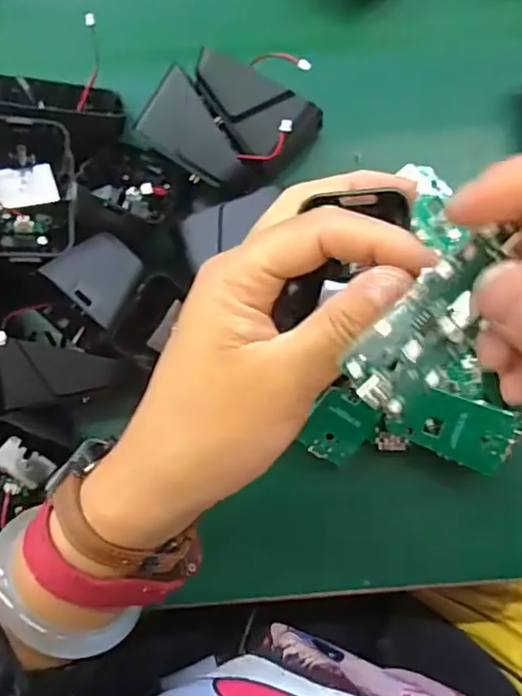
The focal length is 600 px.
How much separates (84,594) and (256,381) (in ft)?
0.35

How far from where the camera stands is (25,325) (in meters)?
0.32

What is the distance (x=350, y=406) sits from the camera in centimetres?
30.8

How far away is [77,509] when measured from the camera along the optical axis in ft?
0.69

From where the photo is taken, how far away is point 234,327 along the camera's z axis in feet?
0.63

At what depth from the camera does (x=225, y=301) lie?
193 mm

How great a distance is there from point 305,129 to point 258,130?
0.077 feet

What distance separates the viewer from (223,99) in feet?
1.00

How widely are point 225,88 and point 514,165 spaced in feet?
0.63

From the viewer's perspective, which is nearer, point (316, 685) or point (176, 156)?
point (316, 685)

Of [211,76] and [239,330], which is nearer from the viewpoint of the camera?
[239,330]

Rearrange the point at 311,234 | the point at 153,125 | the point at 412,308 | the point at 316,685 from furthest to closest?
the point at 153,125, the point at 316,685, the point at 311,234, the point at 412,308

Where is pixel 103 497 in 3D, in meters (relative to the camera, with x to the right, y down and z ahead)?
(-0.055, 0.052, 0.209)

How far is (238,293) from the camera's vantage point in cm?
19.5

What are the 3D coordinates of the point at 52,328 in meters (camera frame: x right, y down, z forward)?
(-0.113, -0.010, 0.328)

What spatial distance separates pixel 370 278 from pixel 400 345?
31 millimetres

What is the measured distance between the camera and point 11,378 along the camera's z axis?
29.0cm

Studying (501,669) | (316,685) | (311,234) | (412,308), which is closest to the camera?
(412,308)

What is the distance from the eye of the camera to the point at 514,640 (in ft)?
1.47

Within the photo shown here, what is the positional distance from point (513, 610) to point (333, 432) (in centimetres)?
25.6

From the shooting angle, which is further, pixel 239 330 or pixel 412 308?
pixel 239 330

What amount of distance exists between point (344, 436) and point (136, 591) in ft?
0.43

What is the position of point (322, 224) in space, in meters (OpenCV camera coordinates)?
(0.019, -0.039, 0.189)
